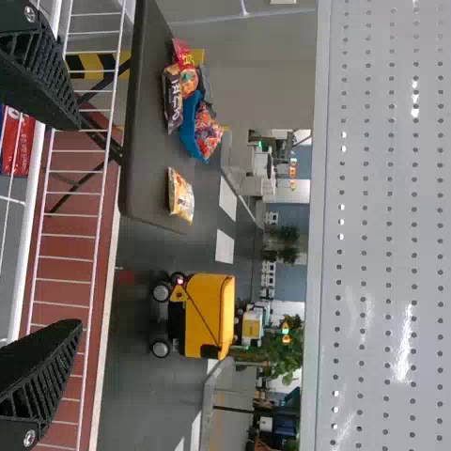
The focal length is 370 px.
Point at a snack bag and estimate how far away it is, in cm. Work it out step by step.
Pixel: (171, 75)
Opposite edges: (170, 66), (175, 129)
Apparent span = √((175 - 170)² + (129 - 66)²) = 63 px
True span ≈ 23.5 cm
Distance = focal length × true span / apparent span = 370 × 23.5 / 63 = 138.0 cm
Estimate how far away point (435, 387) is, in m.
0.350
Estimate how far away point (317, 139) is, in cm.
40.3
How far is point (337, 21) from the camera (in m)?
0.417
